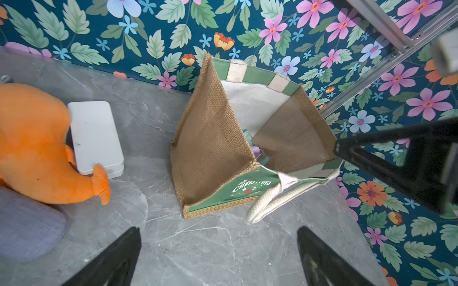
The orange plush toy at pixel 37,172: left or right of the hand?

Left!

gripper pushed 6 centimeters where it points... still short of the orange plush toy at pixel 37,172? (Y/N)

Y.

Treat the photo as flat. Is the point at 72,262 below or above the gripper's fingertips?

Below.

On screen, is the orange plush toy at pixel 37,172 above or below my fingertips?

Above.

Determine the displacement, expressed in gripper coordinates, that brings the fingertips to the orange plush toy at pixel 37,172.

Left by 26.1 centimeters, then down by 4.7 centimeters, then forward by 12.3 centimeters.

